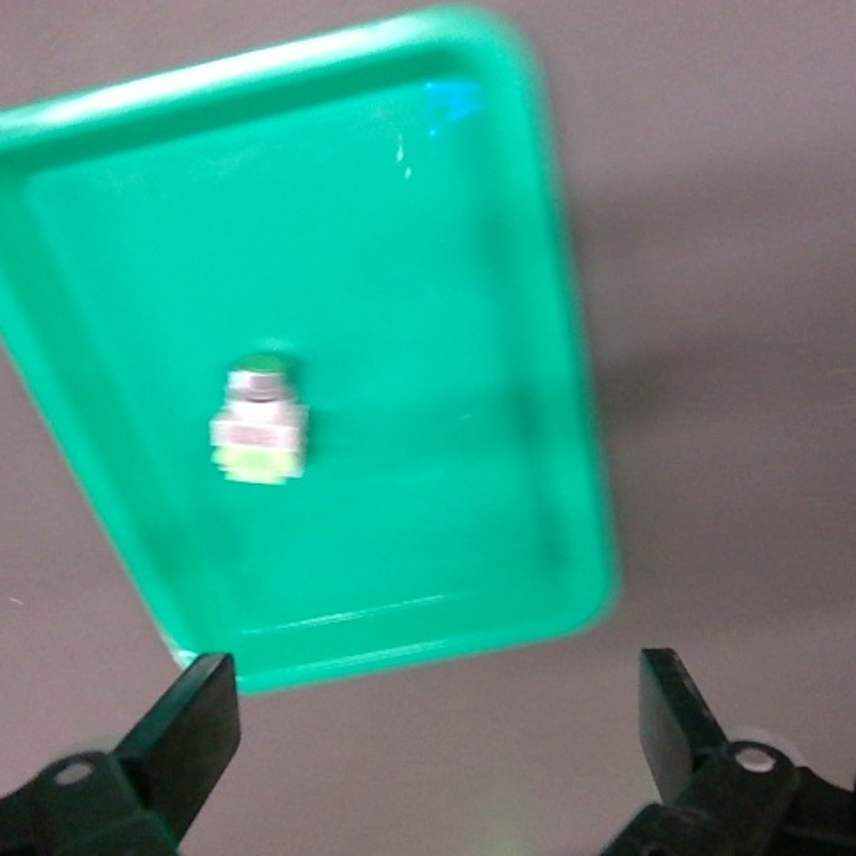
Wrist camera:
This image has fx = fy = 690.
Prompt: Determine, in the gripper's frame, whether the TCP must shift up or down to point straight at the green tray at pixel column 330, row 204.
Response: up

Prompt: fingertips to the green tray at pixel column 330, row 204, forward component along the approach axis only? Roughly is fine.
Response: 178 mm

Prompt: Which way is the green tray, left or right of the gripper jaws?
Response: left

